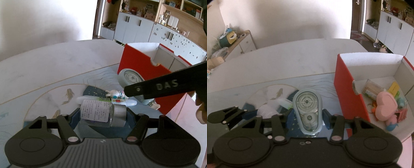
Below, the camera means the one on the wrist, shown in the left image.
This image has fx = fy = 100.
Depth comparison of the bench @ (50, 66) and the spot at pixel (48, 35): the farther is the spot at pixel (48, 35).
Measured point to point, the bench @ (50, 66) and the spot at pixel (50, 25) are 870 mm apart.
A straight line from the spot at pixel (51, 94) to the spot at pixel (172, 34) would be 1979 mm long.
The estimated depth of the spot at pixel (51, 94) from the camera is 226 mm.
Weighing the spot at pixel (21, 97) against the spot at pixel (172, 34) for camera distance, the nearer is the spot at pixel (21, 97).
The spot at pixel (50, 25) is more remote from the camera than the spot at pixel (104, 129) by 647 mm.
